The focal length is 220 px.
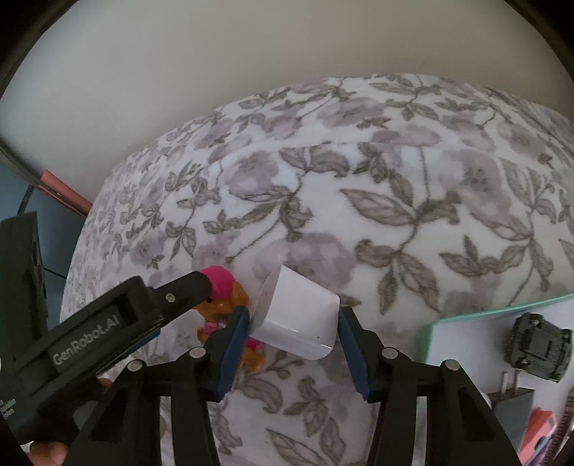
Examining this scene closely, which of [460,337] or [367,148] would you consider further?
[367,148]

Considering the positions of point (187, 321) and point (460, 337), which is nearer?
point (460, 337)

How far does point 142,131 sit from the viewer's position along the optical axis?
1.403 feet

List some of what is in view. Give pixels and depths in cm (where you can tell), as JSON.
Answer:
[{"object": "toy dog", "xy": [222, 305], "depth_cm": 14.3}, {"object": "dark toy car", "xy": [538, 346]}, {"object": "white cube-shaped charger block", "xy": [300, 317], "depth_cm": 10.8}]

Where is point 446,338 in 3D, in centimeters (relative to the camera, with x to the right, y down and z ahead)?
(9.4, 5.2, 10.2)

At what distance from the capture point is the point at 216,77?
29.3 centimetres

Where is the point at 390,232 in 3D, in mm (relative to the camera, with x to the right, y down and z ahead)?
(70, -14, 143)

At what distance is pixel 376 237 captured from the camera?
146 mm

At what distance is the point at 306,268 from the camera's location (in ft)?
0.518

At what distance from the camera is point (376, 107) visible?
192mm

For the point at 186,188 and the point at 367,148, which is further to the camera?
the point at 186,188

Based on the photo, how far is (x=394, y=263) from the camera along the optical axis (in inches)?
5.32

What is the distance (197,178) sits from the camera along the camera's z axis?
0.814 ft

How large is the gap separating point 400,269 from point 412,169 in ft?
0.270

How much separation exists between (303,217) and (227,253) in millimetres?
74

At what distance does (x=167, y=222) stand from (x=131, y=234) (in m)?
0.119

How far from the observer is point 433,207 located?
13.6cm

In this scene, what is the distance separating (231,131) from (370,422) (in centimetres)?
35.4
